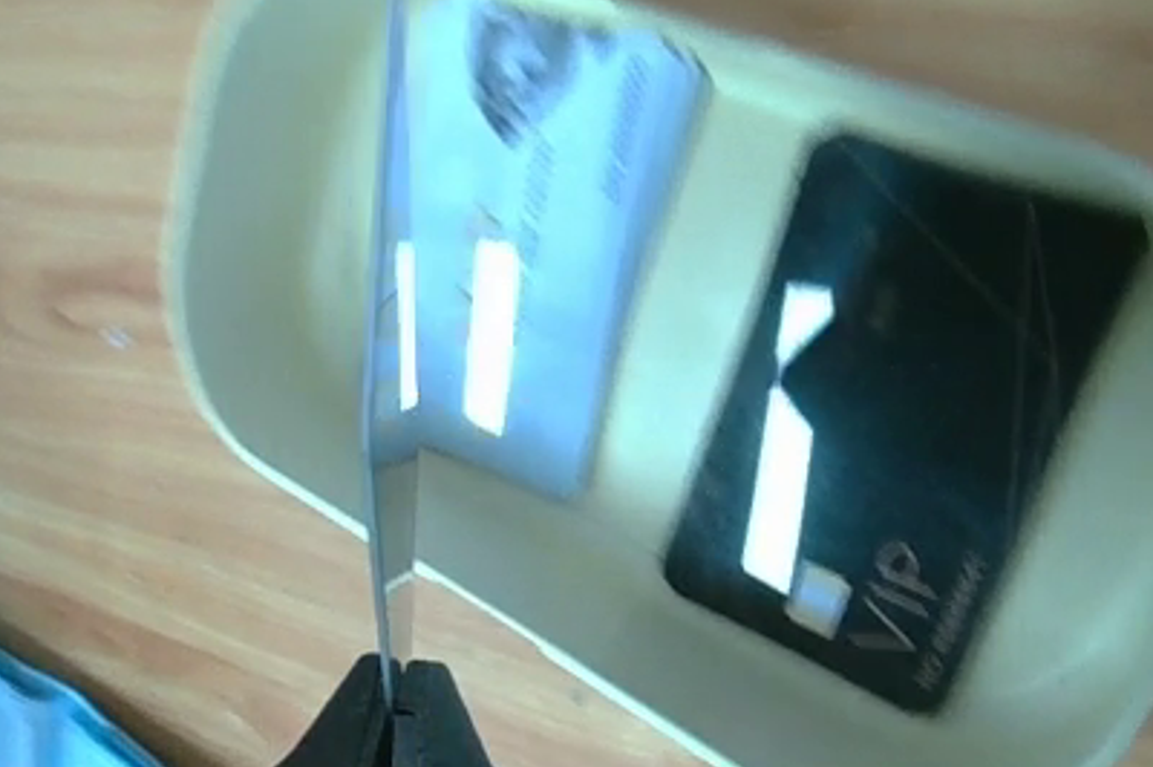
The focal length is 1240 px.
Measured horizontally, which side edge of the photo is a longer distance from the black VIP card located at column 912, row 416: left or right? left
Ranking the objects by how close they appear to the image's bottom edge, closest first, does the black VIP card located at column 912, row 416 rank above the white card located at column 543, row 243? yes
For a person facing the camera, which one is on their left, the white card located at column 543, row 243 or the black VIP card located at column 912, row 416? the black VIP card
